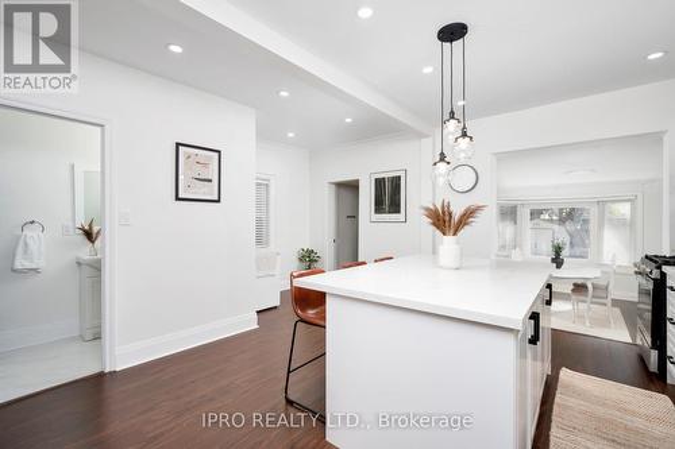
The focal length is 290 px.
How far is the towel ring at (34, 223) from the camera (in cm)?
296.9
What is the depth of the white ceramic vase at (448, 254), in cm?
210.4
